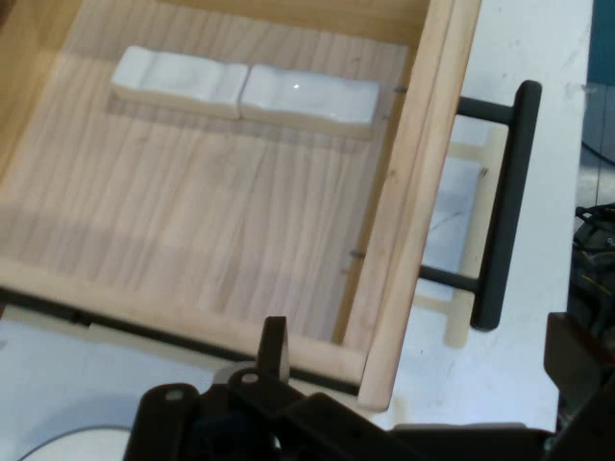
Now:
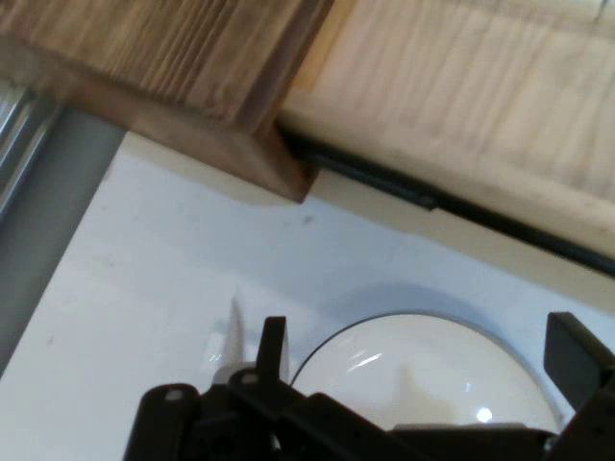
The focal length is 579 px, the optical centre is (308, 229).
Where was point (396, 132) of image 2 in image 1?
[5, 269]
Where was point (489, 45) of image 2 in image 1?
[150, 152]
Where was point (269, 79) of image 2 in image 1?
out of view
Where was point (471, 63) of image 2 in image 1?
[135, 172]
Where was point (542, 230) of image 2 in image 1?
[172, 335]
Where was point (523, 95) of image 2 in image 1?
[182, 196]
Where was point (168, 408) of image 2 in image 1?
on the gripper
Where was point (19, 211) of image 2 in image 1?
out of view
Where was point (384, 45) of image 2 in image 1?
[55, 162]
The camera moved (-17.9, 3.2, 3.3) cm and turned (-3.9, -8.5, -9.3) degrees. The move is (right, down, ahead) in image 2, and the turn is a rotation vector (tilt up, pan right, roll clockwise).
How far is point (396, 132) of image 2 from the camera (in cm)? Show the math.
In image 1: (5, 269)
Lens distortion: small
Without the rotation = (5, 269) rotated by (3.9, 8.5, 9.3) degrees = (108, 189)
Shift in x = 108 - 396 = -288 px
Pixels from centre = 108 - 308 = -200 px
Depth = (focal length * move right - pixels from centre * move ahead) / shift = (579 * (-17.9) - (-200) * 3.3) / (-288) = (-10364.1 - (-660)) / (-288) = -9704.1 / (-288) = 33.7 cm
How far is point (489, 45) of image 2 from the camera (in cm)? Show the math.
In image 1: (150, 152)
Lens distortion: small
Without the rotation = (150, 152) rotated by (3.9, 8.5, 9.3) degrees = (255, 97)
Shift in x = 255 - 489 = -234 px
Pixels from centre = 255 - 308 = -53 px
Depth = (focal length * move right - pixels from centre * move ahead) / shift = (579 * (-17.9) - (-53) * 3.3) / (-234) = (-10364.1 - (-174.9)) / (-234) = -10189.2 / (-234) = 43.5 cm
